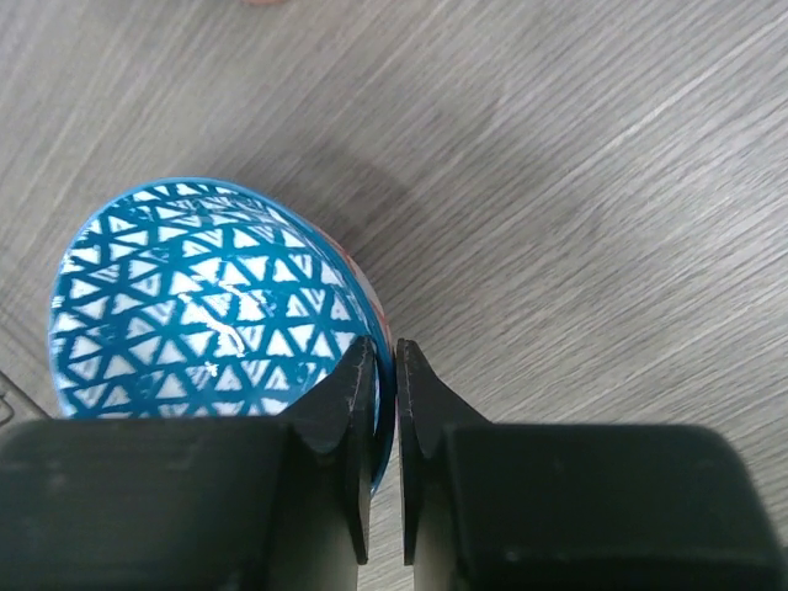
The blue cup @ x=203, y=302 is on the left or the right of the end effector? left
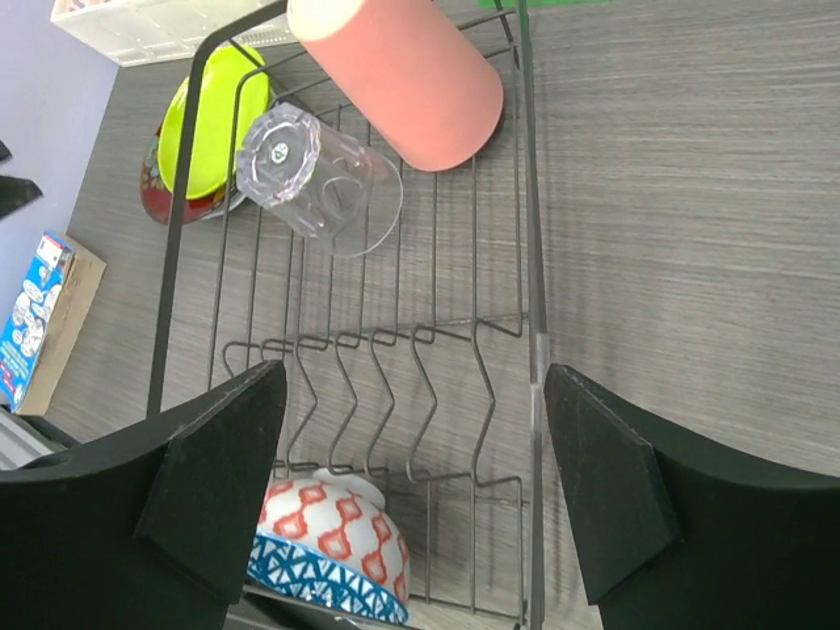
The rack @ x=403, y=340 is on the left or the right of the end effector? left
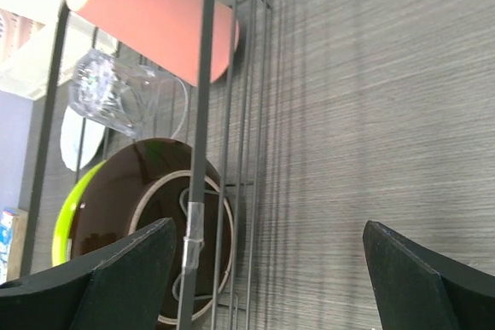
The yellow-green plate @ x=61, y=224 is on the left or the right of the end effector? left
